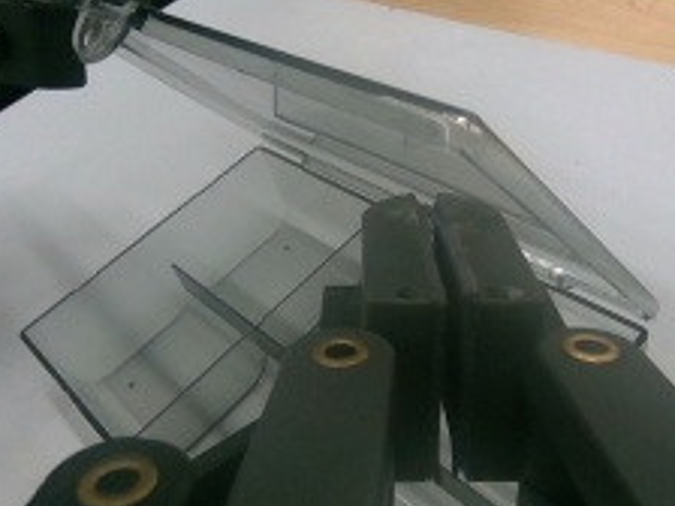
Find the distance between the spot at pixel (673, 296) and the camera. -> Depth: 23.2 cm.
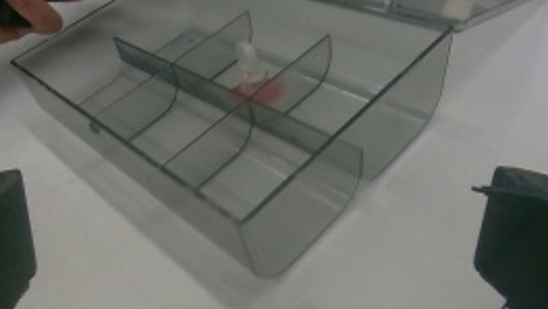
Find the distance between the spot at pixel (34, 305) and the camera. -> Depth: 17.3 cm.
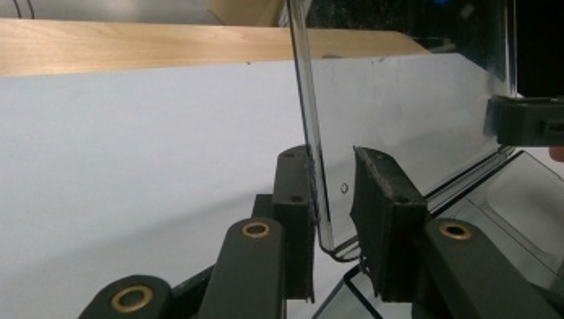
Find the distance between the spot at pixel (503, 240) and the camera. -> Depth: 21.3 cm.
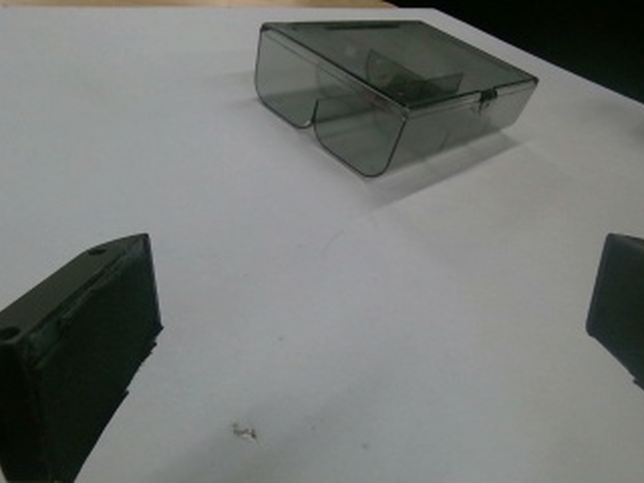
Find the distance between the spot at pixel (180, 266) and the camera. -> Depth: 17.7 cm.
